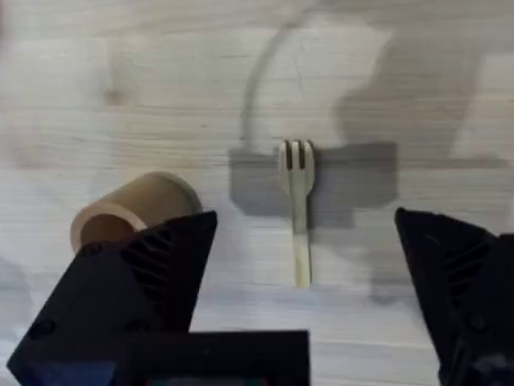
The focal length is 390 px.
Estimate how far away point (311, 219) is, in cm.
28.2
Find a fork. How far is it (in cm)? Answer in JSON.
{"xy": [296, 151], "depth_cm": 26.6}
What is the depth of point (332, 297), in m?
0.300
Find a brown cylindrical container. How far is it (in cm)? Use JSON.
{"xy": [155, 198], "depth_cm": 26.0}
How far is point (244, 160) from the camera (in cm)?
27.4
